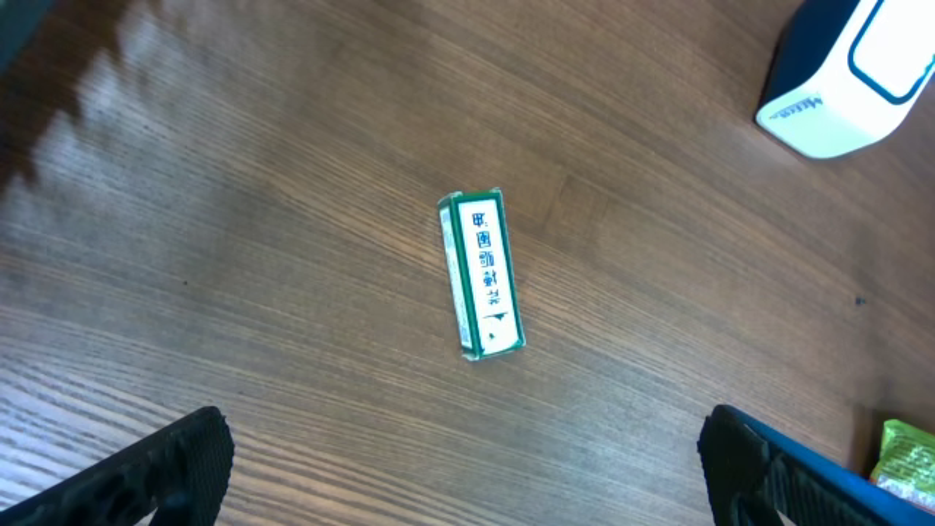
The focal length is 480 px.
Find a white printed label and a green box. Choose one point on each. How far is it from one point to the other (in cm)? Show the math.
White printed label: pixel (485, 243), depth: about 27.3 cm
Green box: pixel (472, 216), depth: about 27.0 cm
Gap across the image: about 1.7 cm
Depth gap = 27.3 - 27.0 = 0.3 cm
Straight-line distance = sqrt(gap across the image^2 + depth gap^2) = sqrt(1.7^2 + 0.3^2) = 1.7 cm
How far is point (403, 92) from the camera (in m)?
0.29
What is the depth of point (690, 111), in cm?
36.3
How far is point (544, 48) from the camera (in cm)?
32.2
